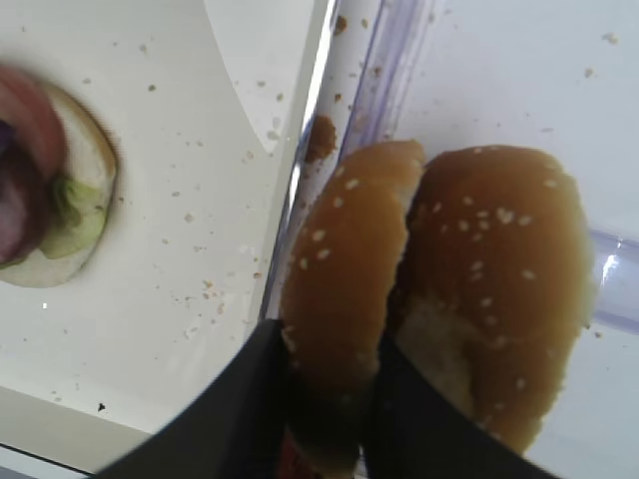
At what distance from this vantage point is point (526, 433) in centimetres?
11.4

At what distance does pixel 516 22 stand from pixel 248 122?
0.317 ft

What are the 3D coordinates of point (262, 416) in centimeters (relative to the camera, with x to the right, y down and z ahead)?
(-1.1, 3.4, 8.6)

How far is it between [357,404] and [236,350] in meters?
0.137

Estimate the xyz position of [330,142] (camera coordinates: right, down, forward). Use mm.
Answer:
(3, -31, 181)

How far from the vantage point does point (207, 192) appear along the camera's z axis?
0.195 metres

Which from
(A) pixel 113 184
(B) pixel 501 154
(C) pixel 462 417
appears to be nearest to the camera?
(C) pixel 462 417

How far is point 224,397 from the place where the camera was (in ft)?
0.272

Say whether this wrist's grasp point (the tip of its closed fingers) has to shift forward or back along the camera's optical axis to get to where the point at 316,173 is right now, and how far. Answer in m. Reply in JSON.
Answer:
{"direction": "forward", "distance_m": 0.067}

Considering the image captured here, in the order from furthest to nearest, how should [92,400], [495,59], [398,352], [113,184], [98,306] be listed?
[92,400], [98,306], [113,184], [495,59], [398,352]

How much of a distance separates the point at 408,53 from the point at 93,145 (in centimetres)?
11.8

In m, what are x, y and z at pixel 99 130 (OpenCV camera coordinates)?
(-0.085, -0.036, 0.188)

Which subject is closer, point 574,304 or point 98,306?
point 574,304

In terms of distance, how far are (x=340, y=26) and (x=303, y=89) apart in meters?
0.024

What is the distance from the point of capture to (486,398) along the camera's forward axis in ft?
0.366

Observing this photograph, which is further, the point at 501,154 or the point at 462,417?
the point at 501,154

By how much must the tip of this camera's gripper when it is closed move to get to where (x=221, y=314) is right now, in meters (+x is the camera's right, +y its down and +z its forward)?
(-0.045, 0.007, 0.098)

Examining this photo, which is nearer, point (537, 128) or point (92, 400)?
point (537, 128)

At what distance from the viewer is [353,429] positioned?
3.86 inches

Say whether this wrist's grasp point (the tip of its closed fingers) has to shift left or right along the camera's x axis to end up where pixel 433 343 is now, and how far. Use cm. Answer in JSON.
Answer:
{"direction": "right", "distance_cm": 2.7}

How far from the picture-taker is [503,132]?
17.0cm

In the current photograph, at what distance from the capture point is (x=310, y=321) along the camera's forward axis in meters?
0.093

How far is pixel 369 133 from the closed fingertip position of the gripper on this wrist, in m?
0.090

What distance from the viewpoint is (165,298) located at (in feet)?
0.716

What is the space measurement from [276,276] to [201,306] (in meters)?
0.039

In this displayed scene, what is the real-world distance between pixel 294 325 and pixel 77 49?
5.78 inches

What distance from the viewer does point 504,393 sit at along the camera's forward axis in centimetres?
11.0
